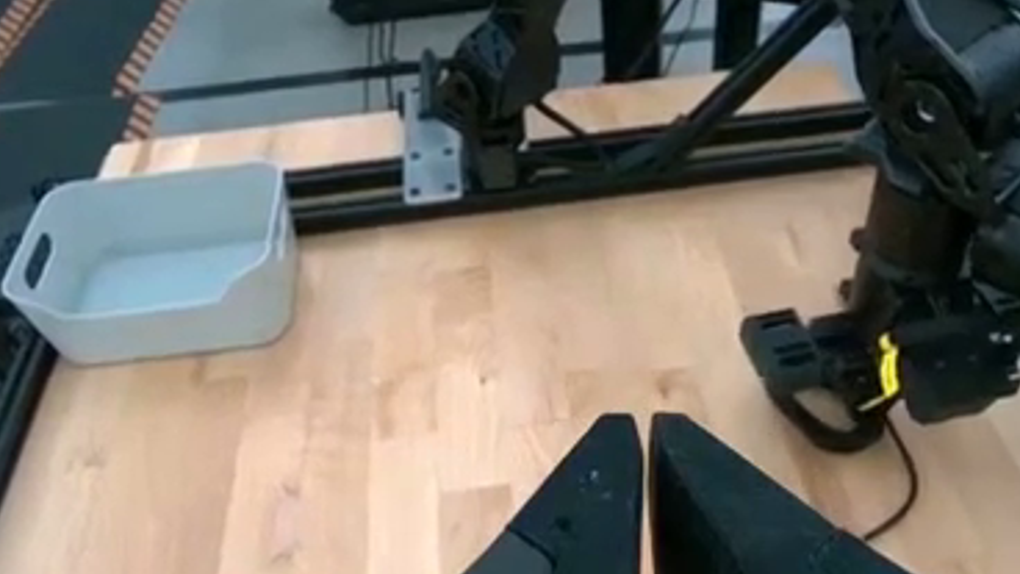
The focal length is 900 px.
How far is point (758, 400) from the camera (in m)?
0.627
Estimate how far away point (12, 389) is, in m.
0.652
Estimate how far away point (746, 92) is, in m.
0.740
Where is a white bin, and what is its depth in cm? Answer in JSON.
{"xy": [151, 273], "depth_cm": 74.1}
